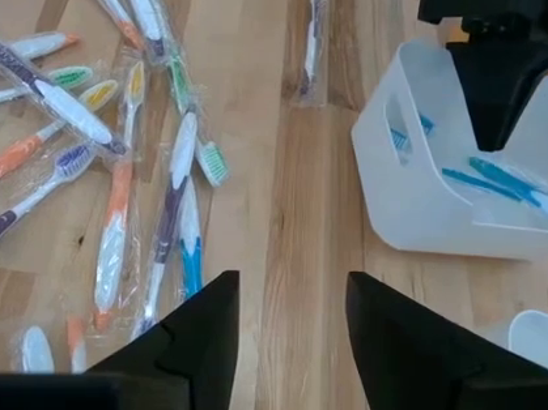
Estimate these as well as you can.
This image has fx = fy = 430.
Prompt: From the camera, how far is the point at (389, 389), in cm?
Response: It's 8.0 centimetres away.

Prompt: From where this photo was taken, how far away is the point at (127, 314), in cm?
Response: 24.3 centimetres, roughly.

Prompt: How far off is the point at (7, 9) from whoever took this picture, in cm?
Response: It's about 29.9 centimetres away.

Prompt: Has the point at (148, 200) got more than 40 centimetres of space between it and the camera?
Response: no

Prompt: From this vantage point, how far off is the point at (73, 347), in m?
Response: Roughly 0.223 metres.

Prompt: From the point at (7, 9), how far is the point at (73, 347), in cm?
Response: They're about 24.6 centimetres apart.

